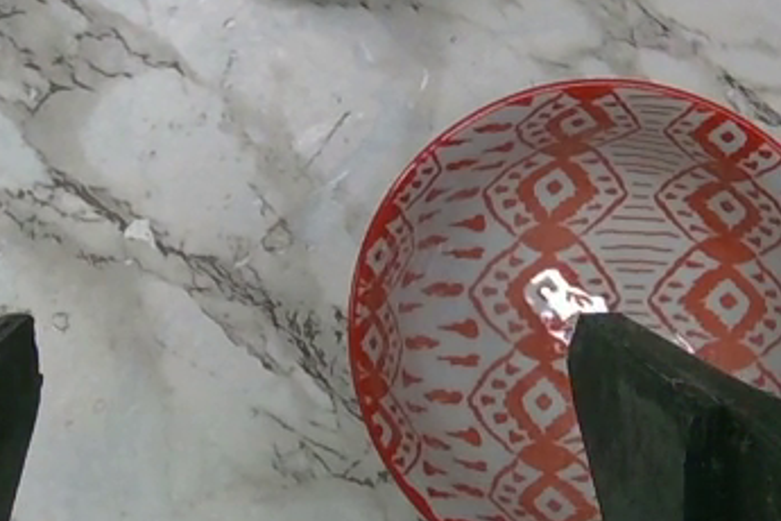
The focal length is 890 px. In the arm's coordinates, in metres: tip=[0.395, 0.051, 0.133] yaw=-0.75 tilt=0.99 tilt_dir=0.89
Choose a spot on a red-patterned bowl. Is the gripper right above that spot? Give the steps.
Red-patterned bowl: pixel (625, 186)
Going straight down, the gripper lands at: (338, 323)
Gap right in the image: about 0.076 m
Gap up in the image: about 0.036 m
Image right, in the arm's axes = (cos(yaw), sin(yaw)) = (cos(-0.75), sin(-0.75)) = (0.732, -0.682)
Image up, in the arm's axes = (-sin(yaw), cos(yaw)) = (0.682, 0.732)
Move = gap right * image right + gap up * image up = 0.076 * (0.732, -0.682) + 0.036 * (0.682, 0.732) = (0.080, -0.025) m
New position = tip + move = (0.395, 0.051) + (0.080, -0.025) = (0.475, 0.026) m
Distance to move = sqrt(0.080^2 + (-0.025)^2) = 0.084 m
Lined up (within 0.02 m)? 0.084 >= 0.02, so no
